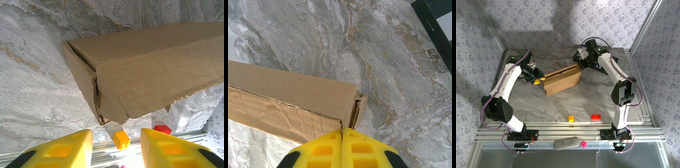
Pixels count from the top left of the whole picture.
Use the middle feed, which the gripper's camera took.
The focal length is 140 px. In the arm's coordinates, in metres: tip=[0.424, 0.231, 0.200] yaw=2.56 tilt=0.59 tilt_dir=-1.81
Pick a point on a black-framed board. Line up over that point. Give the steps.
Black-framed board: at (438, 21)
Spot straight below the gripper: (361, 111)
Error right in the image ≈ 0.126 m
Error up in the image ≈ 0.141 m
Image right, in the arm's axes = (cos(yaw), sin(yaw)) = (cos(2.56), sin(2.56)) = (-0.836, 0.549)
Image up, in the arm's axes = (-sin(yaw), cos(yaw)) = (-0.549, -0.836)
Move = error right × image right + error up × image up = 0.126 × (-0.836, 0.549) + 0.141 × (-0.549, -0.836) = (-0.183, -0.049) m
New position = tip + move = (0.424, 0.231) + (-0.183, -0.049) = (0.241, 0.182) m
Length of the move = √((-0.183)² + (-0.049)²) = 0.189 m
Lined up before the move (within 0.02 m)? 0.189 ≥ 0.02, so no
